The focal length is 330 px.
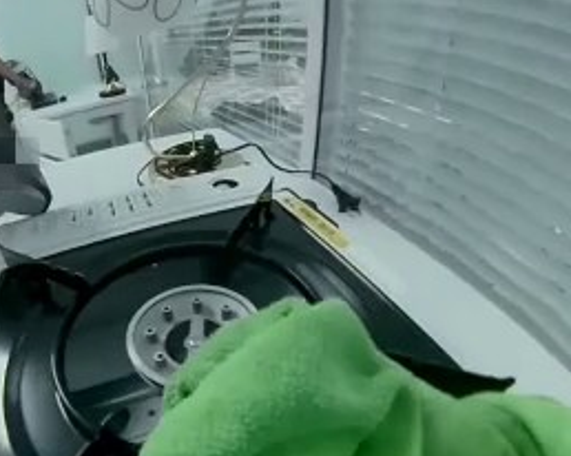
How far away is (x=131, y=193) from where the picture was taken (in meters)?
0.270

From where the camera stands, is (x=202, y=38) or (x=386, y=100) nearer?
(x=386, y=100)

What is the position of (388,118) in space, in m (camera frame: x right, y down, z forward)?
(0.130, -0.138, 0.430)

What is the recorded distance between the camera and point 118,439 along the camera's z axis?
0.284ft

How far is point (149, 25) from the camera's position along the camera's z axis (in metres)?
0.349

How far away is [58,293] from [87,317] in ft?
0.103

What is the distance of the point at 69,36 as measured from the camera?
243.7cm

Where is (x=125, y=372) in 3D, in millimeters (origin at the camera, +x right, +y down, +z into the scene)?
(-67, 61, 121)

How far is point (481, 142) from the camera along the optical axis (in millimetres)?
333

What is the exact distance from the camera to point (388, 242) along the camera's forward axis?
39.6 centimetres

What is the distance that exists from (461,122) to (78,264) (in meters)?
0.377

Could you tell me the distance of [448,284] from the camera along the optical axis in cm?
33.9

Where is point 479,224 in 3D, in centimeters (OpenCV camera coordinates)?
(20.5, -0.9, 35.0)

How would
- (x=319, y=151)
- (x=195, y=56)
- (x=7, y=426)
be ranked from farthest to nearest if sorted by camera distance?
(x=195, y=56) → (x=319, y=151) → (x=7, y=426)

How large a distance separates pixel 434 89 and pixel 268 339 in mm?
370

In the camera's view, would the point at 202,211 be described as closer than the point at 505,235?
Yes

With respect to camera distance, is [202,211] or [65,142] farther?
[65,142]

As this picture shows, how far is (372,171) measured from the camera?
0.471 meters

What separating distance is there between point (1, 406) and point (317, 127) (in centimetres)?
49.6

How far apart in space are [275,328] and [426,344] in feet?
0.326

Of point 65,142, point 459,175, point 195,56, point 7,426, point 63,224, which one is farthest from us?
point 195,56

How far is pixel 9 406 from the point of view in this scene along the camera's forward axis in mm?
96
